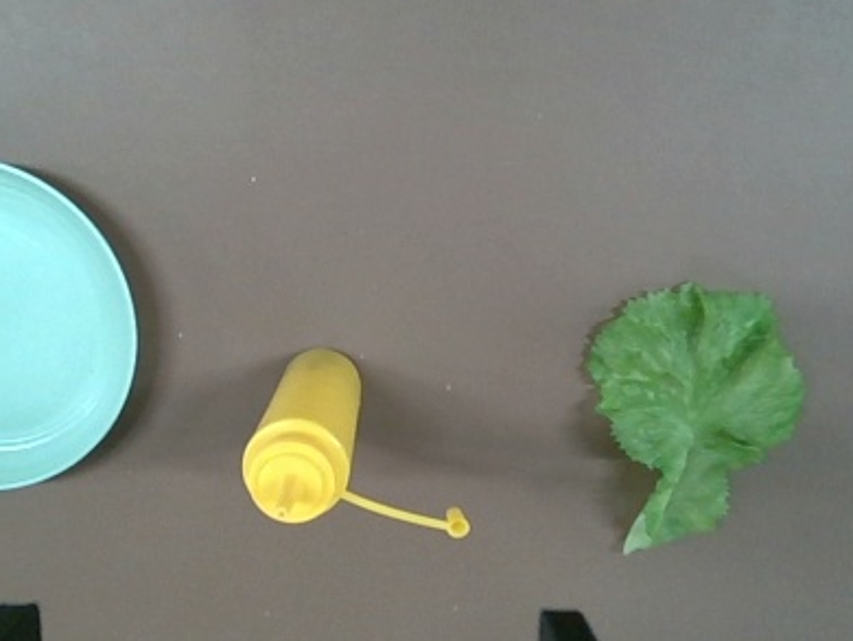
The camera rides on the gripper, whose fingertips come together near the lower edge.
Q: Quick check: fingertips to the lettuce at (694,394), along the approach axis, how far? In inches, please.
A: ~12.7 inches
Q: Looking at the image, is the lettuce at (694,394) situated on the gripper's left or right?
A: right
